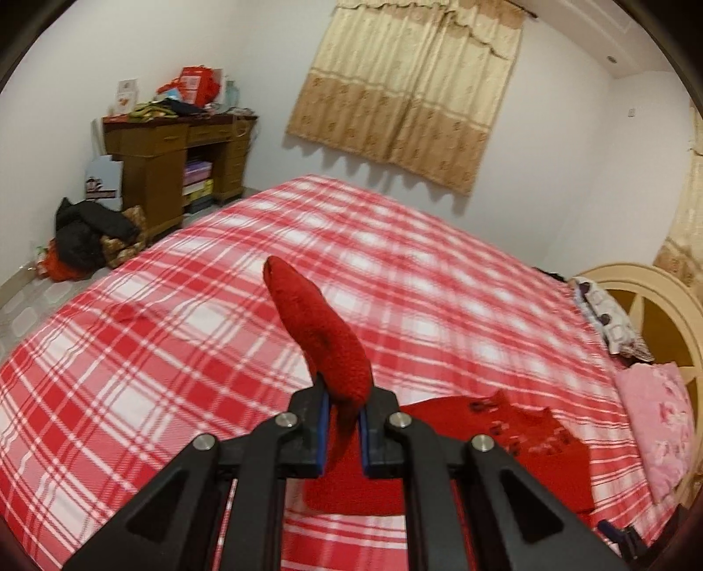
- depth from camera for the point at <436, 103>
Answer in a sentence.
- The distance between the camera and the point at <436, 103> comes out to 148.4 cm.
- depth from camera for the point at <358, 396>
Answer in a sentence.
- The distance between the camera and the point at <358, 396> comes out to 8.9 cm.
- depth from camera for the point at <272, 186>
Answer in a sentence.
- The distance between the camera and the point at <272, 186> comes out to 215.4 cm.
- depth from camera for the point at <453, 252>
Answer in a sentence.
- The distance between the camera and the point at <453, 252> comes out to 90.0 cm.
